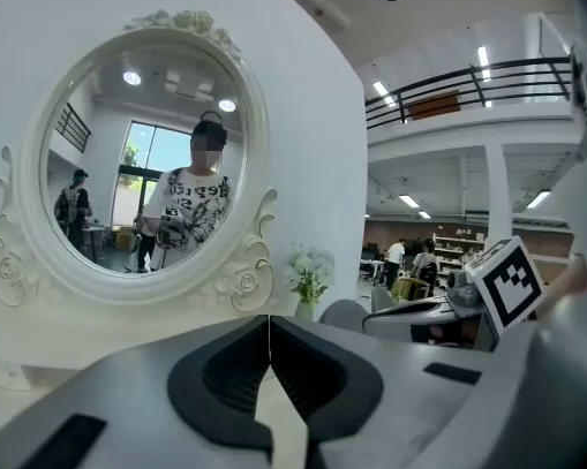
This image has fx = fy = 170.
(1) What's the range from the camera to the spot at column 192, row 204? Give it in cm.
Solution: The camera is separated from the spot at column 192, row 204 by 32.0 centimeters.
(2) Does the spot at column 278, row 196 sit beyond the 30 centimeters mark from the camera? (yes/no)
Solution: yes
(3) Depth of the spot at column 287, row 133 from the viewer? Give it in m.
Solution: From where the picture was taken, the spot at column 287, row 133 is about 0.464 meters away.
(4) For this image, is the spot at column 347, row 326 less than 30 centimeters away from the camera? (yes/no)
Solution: no
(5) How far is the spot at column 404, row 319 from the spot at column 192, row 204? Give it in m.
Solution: Taking depth into account, the spot at column 404, row 319 and the spot at column 192, row 204 are 0.390 meters apart.
